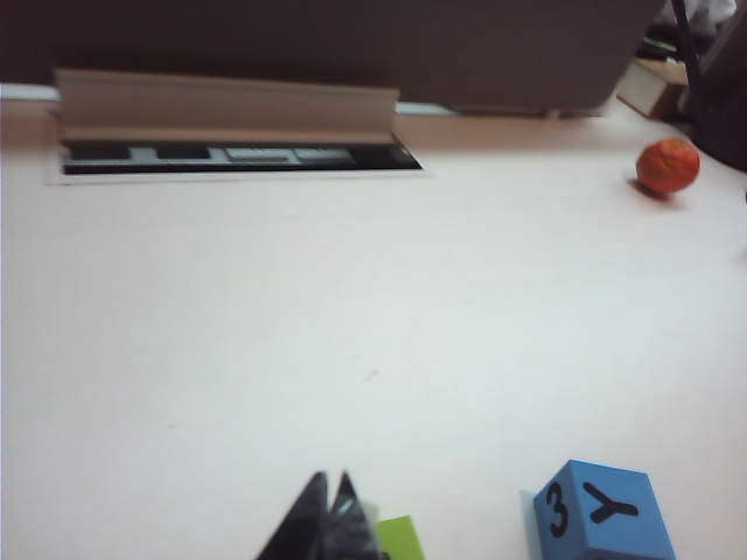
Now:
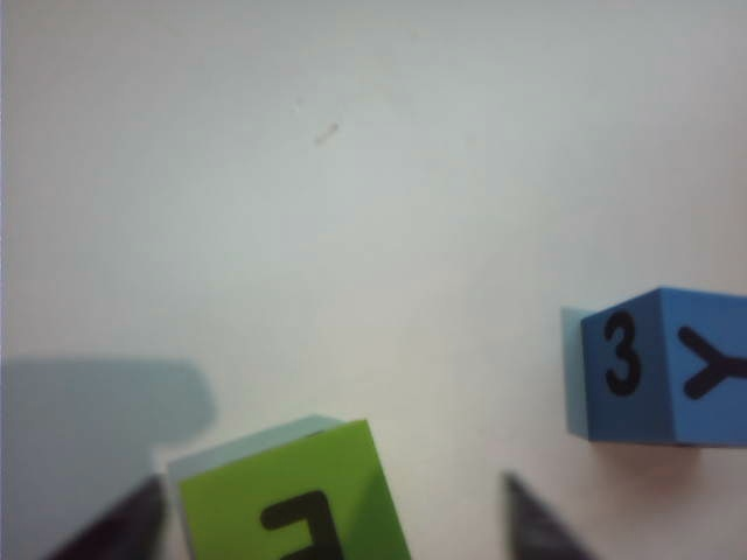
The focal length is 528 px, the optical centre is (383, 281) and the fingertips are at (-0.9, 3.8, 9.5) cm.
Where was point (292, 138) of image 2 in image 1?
[351, 377]
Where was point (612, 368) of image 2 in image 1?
[552, 521]
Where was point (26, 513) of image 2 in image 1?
out of view
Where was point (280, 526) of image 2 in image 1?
out of view
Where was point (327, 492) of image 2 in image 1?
[389, 553]
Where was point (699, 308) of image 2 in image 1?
[594, 473]
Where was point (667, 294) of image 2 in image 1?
[574, 463]
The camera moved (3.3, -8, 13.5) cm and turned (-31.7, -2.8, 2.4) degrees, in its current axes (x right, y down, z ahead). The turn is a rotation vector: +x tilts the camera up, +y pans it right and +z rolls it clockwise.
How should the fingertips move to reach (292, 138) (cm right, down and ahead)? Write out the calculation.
Match in image 1: (351, 377)
Lens distortion: small
Corrected for the turn = (351, 377) rotated by (31.7, 2.8, -2.4) degrees = (374, 75)
Shift in x = 374 - 292 = 82 px
Pixels from centre = 374 - 383 = -9 px
Depth = (focal length * move right - pixels from centre * move ahead) / shift = (528 * 3.3 - (-9) * 13.5) / 82 = (1742.4 - (-121.5)) / 82 = 1863.9 / 82 = 22.7 cm
Right of the camera = (x - centre x) * depth / focal length = (292 - 383) * 22.7 / 528 = -3.9 cm
Down from the camera = (y - centre y) * depth / focal length = (138 - 281) * 22.7 / 528 = -6.1 cm
From the fingertips = (right, down, depth) - fingertips = (-3.9, -6.1, 22.7) - (-0.9, 3.8, 9.5) = (-3.0, -9.9, 13.2) cm
Between the fingers? no
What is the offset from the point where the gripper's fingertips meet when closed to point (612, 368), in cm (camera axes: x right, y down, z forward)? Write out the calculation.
Match in image 1: (552, 521)
Lens distortion: small
Corrected for the turn = (552, 521) rotated by (31.7, 2.8, -2.4) degrees = (570, 208)
Shift in y = 208 - 368 = -160 px
Pixels from centre = 208 - 281 = -73 px
Depth = (focal length * move down - pixels from centre * move ahead) / shift = (528 * (-8) - (-73) * 13.5) / (-160) = (-4224 - (-985.5)) / (-160) = -3238.5 / (-160) = 20.2 cm
Right of the camera = (x - centre x) * depth / focal length = (612 - 383) * 20.2 / 528 = 8.8 cm
Down from the camera = (y - centre y) * depth / focal length = (368 - 281) * 20.2 / 528 = 3.3 cm
From the fingertips = (right, down, depth) - fingertips = (8.8, 3.3, 20.2) - (-0.9, 3.8, 9.5) = (9.7, -0.5, 10.7) cm
Between the fingers? no
